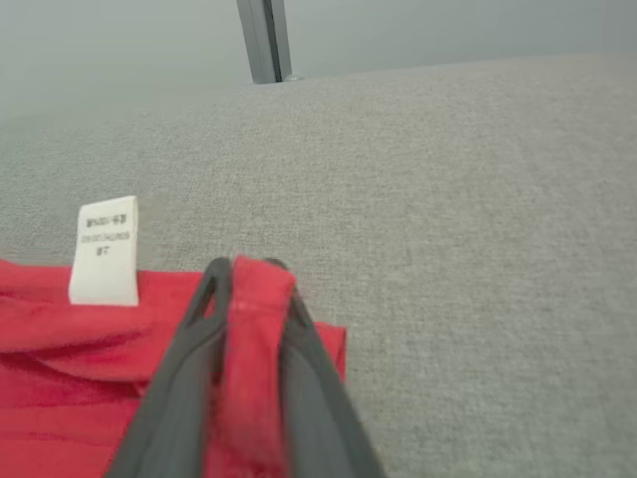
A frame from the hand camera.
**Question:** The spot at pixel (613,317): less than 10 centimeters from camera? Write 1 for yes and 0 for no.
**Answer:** 0

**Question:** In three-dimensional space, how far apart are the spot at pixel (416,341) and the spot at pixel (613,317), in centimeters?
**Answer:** ~6.8 centimeters

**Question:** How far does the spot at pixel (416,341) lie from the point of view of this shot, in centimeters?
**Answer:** Roughly 14.3 centimeters from the viewpoint.

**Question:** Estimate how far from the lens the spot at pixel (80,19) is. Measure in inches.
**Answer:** I'd estimate 21.8 inches.

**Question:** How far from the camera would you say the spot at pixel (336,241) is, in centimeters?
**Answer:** 17.7 centimeters or so.

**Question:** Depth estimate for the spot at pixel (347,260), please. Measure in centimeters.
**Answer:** 16.8 centimeters.

